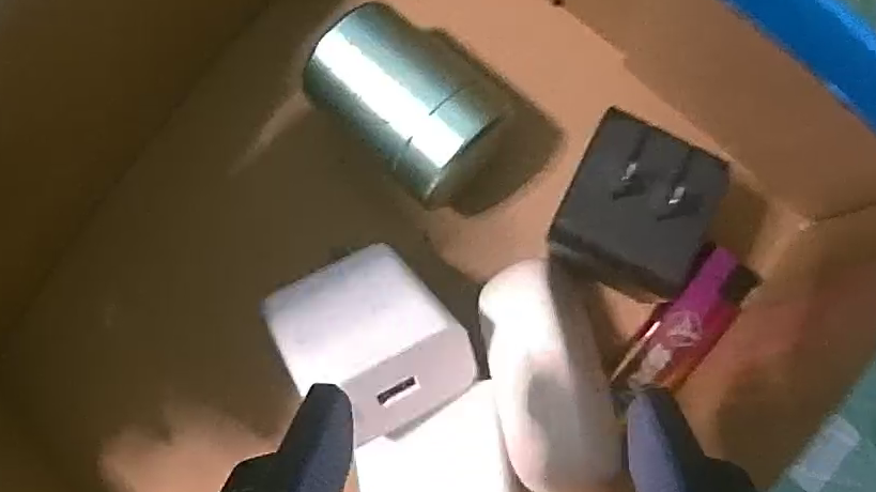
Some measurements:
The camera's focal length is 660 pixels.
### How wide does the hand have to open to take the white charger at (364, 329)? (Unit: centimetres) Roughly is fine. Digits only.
5

